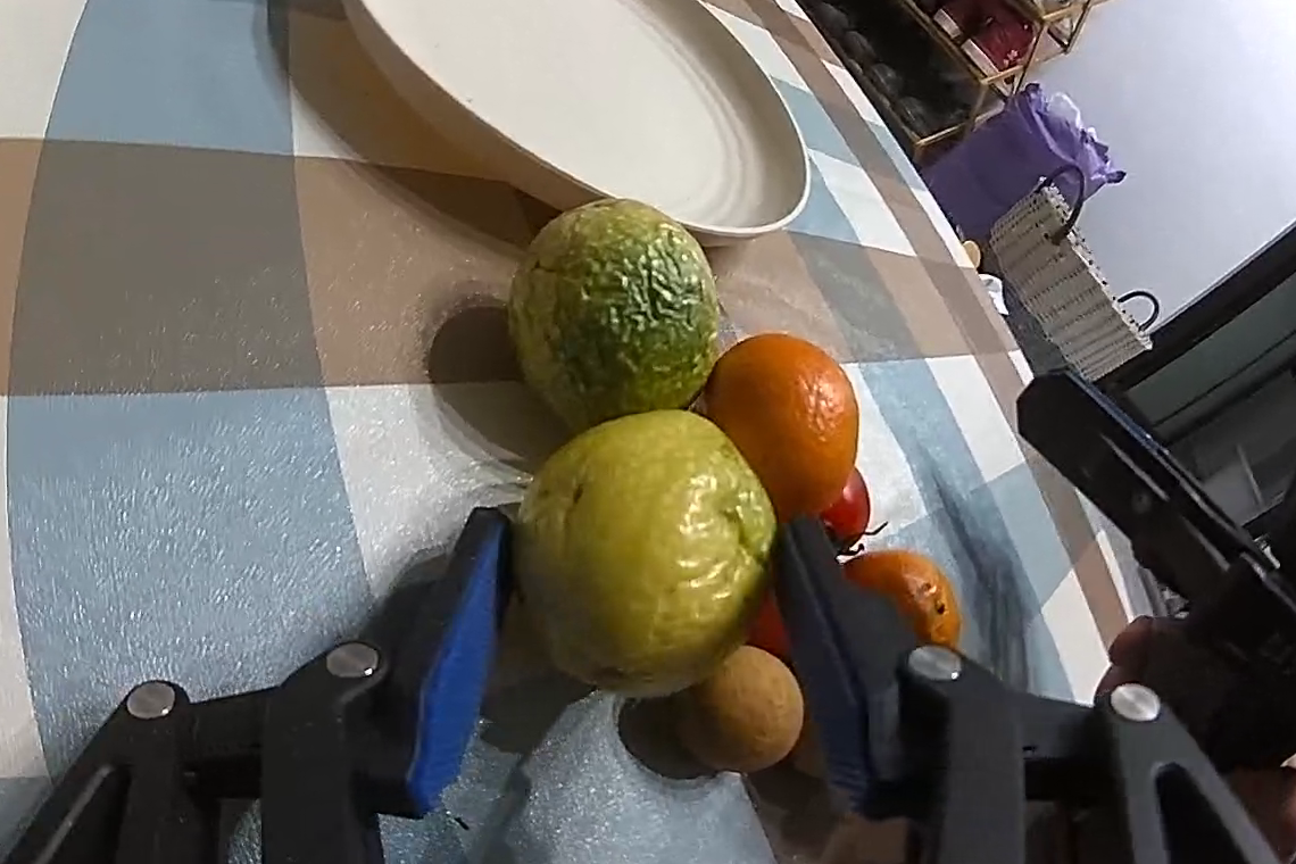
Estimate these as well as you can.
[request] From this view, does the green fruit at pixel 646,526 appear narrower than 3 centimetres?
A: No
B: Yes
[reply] A
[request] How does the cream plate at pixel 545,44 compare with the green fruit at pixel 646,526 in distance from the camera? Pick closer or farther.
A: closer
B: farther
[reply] B
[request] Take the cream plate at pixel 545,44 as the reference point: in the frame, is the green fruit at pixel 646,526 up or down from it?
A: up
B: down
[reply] B
